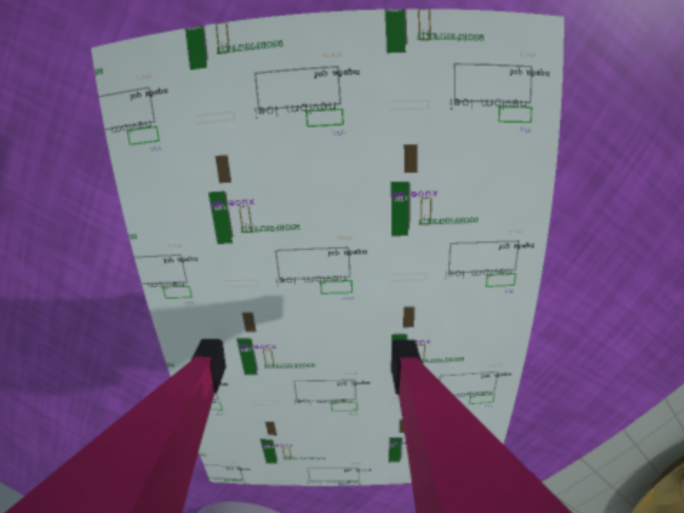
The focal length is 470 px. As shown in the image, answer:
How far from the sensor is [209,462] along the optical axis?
0.303 m

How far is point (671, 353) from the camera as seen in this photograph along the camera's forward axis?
0.838ft

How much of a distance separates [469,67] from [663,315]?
7.58 inches

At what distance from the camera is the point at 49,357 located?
26.3 cm

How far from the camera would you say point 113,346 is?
256mm

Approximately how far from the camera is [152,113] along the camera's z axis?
19.3 centimetres

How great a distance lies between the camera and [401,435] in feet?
0.932

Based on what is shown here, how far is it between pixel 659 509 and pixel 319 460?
347 millimetres

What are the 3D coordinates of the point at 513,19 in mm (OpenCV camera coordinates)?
(73, -100, 173)

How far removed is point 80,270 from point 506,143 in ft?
0.748

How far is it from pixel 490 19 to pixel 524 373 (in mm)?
195

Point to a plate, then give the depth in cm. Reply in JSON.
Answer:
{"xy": [667, 499], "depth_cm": 33.7}

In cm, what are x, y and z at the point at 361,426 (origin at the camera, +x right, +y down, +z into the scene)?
(1.3, 10.6, 28.0)

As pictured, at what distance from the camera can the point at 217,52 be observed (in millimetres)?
182

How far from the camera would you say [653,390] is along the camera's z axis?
27.1cm
